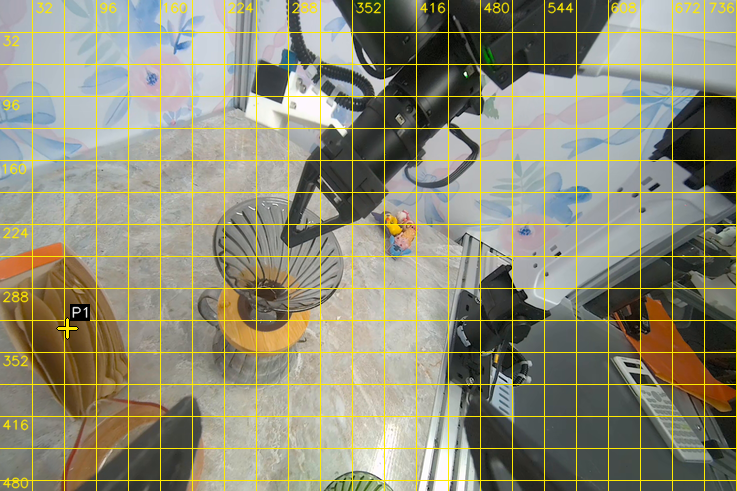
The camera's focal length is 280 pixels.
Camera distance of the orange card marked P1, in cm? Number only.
26.1
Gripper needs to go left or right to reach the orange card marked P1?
left
